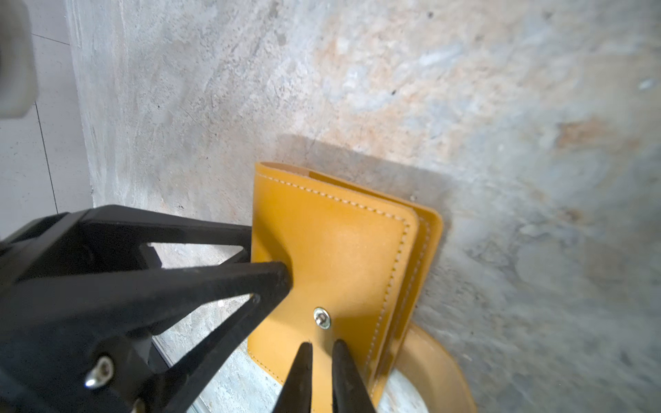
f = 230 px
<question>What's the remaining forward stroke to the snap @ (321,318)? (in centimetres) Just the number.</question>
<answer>0.6</answer>
